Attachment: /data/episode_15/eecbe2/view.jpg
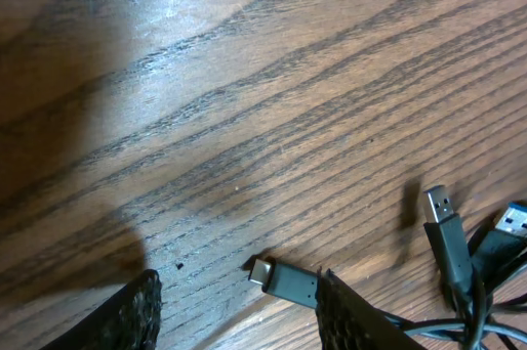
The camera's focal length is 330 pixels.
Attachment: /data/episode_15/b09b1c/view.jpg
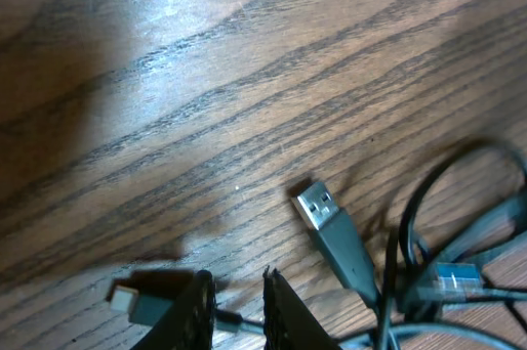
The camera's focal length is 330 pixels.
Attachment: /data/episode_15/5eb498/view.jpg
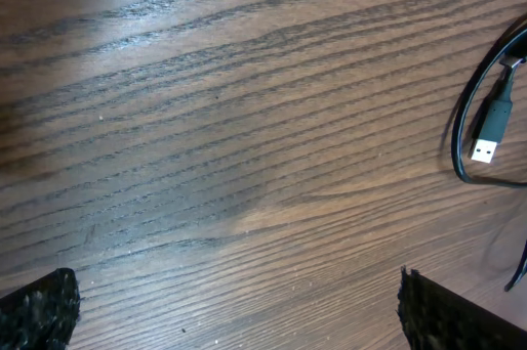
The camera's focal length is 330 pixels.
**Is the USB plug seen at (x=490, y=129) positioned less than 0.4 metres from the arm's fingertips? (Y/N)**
Y

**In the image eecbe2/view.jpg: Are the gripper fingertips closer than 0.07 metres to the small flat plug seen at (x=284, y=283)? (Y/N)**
Y

